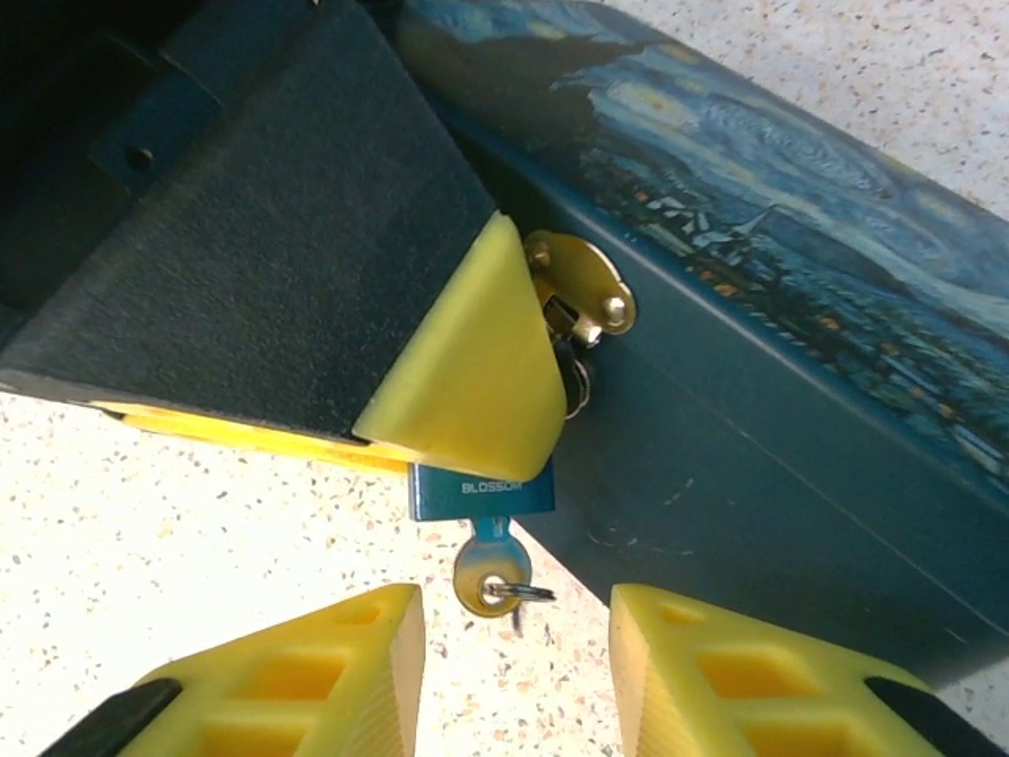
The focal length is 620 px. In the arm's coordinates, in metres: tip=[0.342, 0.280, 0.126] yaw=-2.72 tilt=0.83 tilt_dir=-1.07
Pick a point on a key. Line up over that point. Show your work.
Key: at (487, 576)
Where the gripper would land: (522, 614)
Error right in the image ≈ -0.006 m
Error up in the image ≈ 0.007 m
Image right, in the arm's axes = (cos(yaw), sin(yaw)) = (cos(-2.72), sin(-2.72)) = (-0.912, -0.409)
Image up, in the arm's axes = (-sin(yaw), cos(yaw)) = (0.409, -0.912)
Move = error right · image right + error up · image up = -0.006 · (-0.912, -0.409) + 0.007 · (0.409, -0.912) = (0.008, -0.004) m
Goal = tip + move = (0.342, 0.280) + (0.008, -0.004) = (0.350, 0.276) m
Length of the move = √(0.008² + (-0.004)²) = 0.009 m
Lined up to begin with (within 0.02 m)? 0.009 < 0.02, so yes
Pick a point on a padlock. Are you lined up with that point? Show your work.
Padlock: at (481, 492)
Where the gripper would land: (522, 614)
Error right in the image ≈ -0.006 m
Error up in the image ≈ 0.019 m
Image right, in the arm's axes = (cos(yaw), sin(yaw)) = (cos(-2.72), sin(-2.72)) = (-0.912, -0.409)
Image up, in the arm's axes = (-sin(yaw), cos(yaw)) = (0.409, -0.912)
Move = error right · image right + error up · image up = -0.006 · (-0.912, -0.409) + 0.019 · (0.409, -0.912) = (0.013, -0.015) m
Goal = tip + move = (0.342, 0.280) + (0.013, -0.015) = (0.355, 0.265) m
Length of the move = √(0.013² + (-0.015)²) = 0.01985 m
Lined up (within 0.02 m)? 0.01985 < 0.02, so yes
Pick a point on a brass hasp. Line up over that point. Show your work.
Brass hasp: at (587, 292)
Where the gripper would land: (522, 614)
Error right in the image ≈ 0.013 m
Error up in the image ≈ 0.049 m
Image right, in the arm's axes = (cos(yaw), sin(yaw)) = (cos(-2.72), sin(-2.72)) = (-0.912, -0.409)
Image up, in the arm's axes = (-sin(yaw), cos(yaw)) = (0.409, -0.912)
Move = error right · image right + error up · image up = 0.013 · (-0.912, -0.409) + 0.049 · (0.409, -0.912) = (0.008, -0.050) m
Goal = tip + move = (0.342, 0.280) + (0.008, -0.050) = (0.350, 0.230) m
Length of the move = √(0.008² + (-0.050)²) = 0.051 m
Lined up to begin with (within 0.02 m)? 0.051 ≥ 0.02, so no
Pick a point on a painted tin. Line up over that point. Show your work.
Painted tin: at (757, 395)
Where the gripper would land: (522, 614)
Error right in the image ≈ 0.037 m
Error up in the image ≈ 0.031 m
Image right, in the arm's axes = (cos(yaw), sin(yaw)) = (cos(-2.72), sin(-2.72)) = (-0.912, -0.409)
Image up, in the arm's axes = (-sin(yaw), cos(yaw)) = (0.409, -0.912)
Move = error right · image right + error up · image up = 0.037 · (-0.912, -0.409) + 0.031 · (0.409, -0.912) = (-0.021, -0.043) m
Goal = tip + move = (0.342, 0.280) + (-0.021, -0.043) = (0.321, 0.237) m
Length of the move = √((-0.021)² + (-0.043)²) = 0.048 m
Lined up to begin with (within 0.02 m)? 0.048 ≥ 0.02, so no
